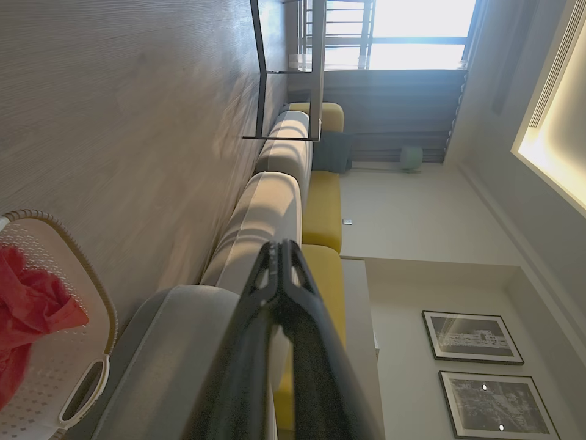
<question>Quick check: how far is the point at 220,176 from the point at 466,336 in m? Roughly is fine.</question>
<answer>Just about 2.5 metres.</answer>
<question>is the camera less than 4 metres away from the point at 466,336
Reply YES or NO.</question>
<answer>YES</answer>
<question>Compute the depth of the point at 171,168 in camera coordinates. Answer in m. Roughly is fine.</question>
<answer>The camera is 1.0 metres from the point at 171,168.</answer>
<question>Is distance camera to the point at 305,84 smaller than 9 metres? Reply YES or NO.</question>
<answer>YES</answer>
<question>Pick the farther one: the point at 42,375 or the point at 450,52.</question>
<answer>The point at 450,52 is further away.</answer>
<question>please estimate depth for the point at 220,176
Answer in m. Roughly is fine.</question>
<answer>Roughly 1.4 metres from the viewpoint.</answer>
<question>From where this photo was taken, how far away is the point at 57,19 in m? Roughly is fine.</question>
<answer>Around 0.5 metres.</answer>
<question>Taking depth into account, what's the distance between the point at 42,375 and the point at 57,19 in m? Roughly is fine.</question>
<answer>Close to 0.6 metres.</answer>
